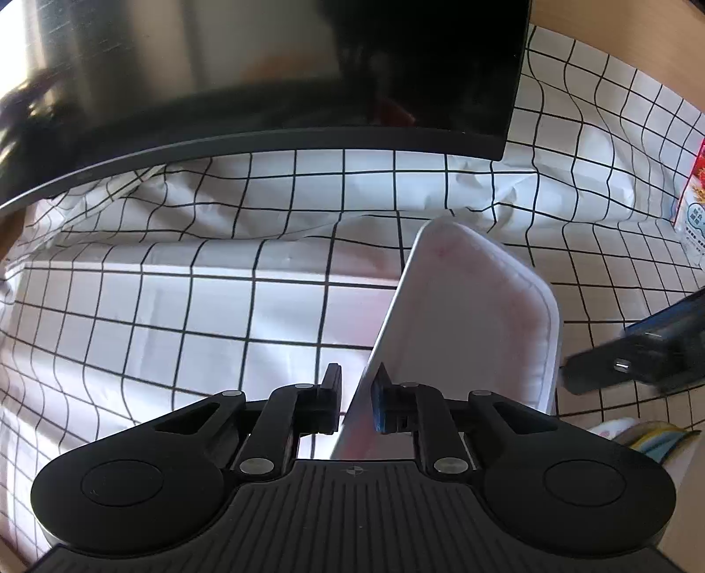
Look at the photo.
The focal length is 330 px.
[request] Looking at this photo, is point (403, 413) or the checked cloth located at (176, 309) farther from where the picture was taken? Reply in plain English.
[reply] The checked cloth located at (176, 309) is more distant.
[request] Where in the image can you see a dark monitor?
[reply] (309, 79)
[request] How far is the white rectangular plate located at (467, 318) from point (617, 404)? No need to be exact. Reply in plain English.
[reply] The distance is about 17cm.
